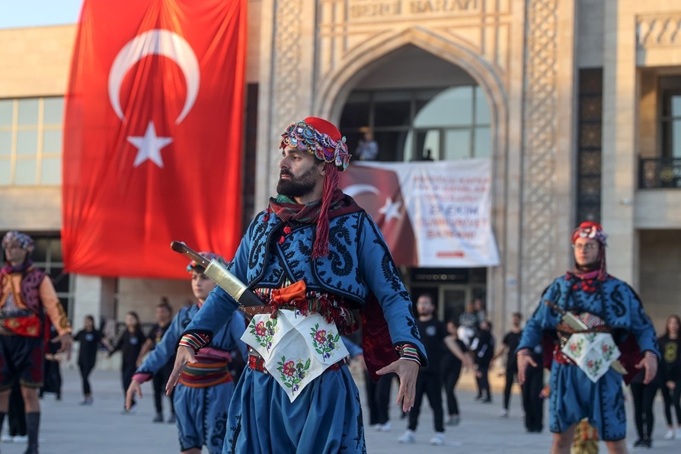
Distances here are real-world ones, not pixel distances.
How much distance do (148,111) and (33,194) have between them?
4.97 meters

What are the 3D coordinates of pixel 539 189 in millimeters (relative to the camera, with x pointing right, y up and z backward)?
(4403, 836, -27115)

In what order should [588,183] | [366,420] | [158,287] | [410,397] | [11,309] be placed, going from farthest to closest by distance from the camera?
[158,287], [588,183], [366,420], [11,309], [410,397]

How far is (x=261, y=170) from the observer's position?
29427mm

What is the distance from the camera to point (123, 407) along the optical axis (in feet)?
61.4

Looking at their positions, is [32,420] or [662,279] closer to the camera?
[32,420]

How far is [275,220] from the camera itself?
513 centimetres

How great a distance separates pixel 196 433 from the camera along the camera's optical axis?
745 centimetres

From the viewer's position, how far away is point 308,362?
16.2 feet

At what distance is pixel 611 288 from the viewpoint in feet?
26.7

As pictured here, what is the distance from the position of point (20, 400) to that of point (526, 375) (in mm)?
7550

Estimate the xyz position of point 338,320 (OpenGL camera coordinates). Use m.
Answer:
(-0.01, -0.38, -5.02)

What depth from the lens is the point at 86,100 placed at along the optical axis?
30336mm

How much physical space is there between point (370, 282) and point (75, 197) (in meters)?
26.4

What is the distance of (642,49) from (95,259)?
13944 millimetres

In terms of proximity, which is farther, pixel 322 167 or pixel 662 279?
pixel 662 279

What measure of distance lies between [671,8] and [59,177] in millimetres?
16259

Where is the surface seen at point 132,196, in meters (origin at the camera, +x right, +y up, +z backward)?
(-5.12, 0.74, -29.81)

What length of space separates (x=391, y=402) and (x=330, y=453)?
1615cm

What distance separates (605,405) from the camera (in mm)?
7934

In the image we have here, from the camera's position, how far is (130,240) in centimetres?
2987

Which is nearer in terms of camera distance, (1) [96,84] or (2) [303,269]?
(2) [303,269]

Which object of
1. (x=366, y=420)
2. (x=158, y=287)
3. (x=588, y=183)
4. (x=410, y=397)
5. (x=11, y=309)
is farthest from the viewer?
(x=158, y=287)
